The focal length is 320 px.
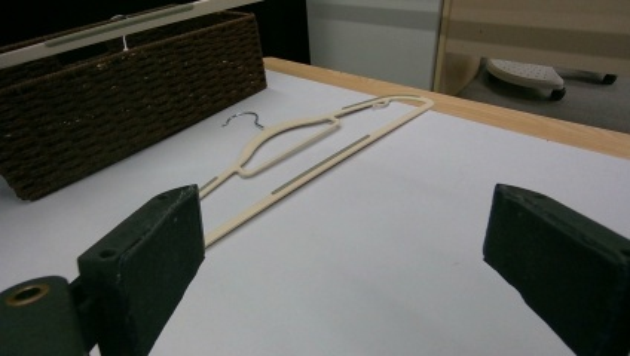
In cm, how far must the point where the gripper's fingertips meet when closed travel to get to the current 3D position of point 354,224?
19.1

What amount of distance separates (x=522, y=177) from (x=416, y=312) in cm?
19.4

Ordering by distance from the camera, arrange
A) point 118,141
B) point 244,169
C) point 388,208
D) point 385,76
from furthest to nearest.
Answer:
point 385,76, point 118,141, point 244,169, point 388,208

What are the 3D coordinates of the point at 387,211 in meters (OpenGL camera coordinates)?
(0.069, -0.032, -0.308)

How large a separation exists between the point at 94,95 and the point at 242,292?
302 mm

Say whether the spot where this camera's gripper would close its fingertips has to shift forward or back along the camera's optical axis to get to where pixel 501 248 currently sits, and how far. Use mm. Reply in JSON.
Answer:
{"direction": "back", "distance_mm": 22}

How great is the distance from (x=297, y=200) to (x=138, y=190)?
0.19m

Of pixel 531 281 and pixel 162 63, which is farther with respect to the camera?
pixel 162 63

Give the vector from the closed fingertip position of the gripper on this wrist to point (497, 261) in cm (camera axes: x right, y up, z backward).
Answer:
(4.4, -1.8, 2.0)

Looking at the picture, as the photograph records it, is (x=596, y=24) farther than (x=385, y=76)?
No

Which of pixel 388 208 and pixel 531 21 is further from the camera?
pixel 531 21

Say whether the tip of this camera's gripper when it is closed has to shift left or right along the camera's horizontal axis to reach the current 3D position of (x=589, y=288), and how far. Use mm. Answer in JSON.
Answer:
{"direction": "right", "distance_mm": 47}

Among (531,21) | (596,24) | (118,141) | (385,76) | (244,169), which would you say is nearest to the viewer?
(244,169)

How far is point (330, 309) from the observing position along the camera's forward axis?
0.773 feet

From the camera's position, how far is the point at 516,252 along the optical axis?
0.279ft

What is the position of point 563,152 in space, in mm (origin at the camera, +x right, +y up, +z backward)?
(270, 28, -348)

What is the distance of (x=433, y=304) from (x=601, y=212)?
0.597 ft

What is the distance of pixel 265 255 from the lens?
280 mm

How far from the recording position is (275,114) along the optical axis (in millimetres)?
484

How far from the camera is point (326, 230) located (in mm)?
296

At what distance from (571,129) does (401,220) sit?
29.2 centimetres

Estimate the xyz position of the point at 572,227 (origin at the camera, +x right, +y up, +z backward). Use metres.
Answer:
(0.056, -0.011, -0.069)

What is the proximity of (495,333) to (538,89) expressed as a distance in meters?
1.91

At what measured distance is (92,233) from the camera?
0.32 m

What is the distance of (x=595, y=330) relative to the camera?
0.07 metres

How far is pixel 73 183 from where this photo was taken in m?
0.40

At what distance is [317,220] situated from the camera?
1.008 feet
